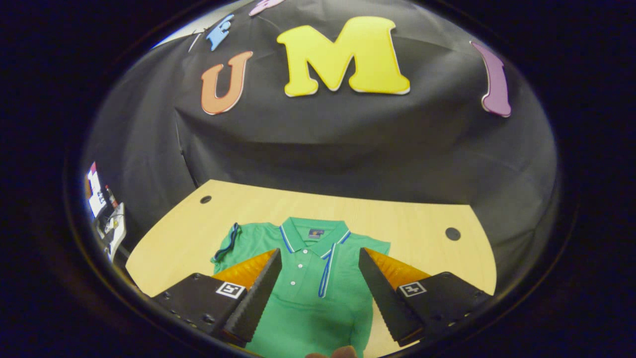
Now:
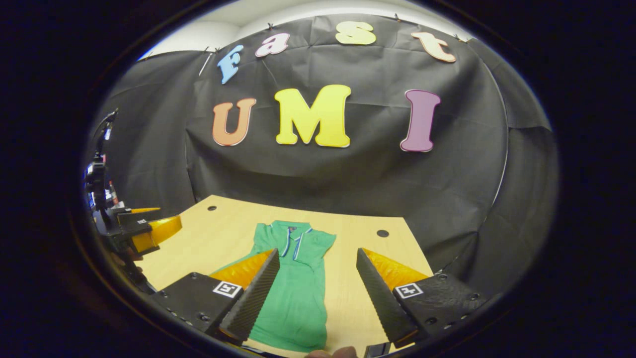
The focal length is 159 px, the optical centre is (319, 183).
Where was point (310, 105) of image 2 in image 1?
[333, 39]
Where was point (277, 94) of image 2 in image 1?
[280, 36]
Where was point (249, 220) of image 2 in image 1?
[252, 214]
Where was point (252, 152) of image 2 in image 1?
[252, 116]
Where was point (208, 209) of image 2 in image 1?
[202, 200]
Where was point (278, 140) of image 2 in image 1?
[288, 91]
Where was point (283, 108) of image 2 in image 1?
[291, 49]
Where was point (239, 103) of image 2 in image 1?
[231, 61]
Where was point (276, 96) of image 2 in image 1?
[279, 39]
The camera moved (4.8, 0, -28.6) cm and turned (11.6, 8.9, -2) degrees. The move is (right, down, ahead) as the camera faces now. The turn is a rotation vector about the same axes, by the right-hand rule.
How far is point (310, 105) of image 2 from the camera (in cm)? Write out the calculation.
In image 1: (333, 39)
Lens distortion: too large to triangulate
Depth by eye ≈ 61.8 cm
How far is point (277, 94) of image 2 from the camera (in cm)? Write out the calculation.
In image 1: (280, 36)
Lens distortion: too large to triangulate
Depth by eye ≈ 63.0 cm
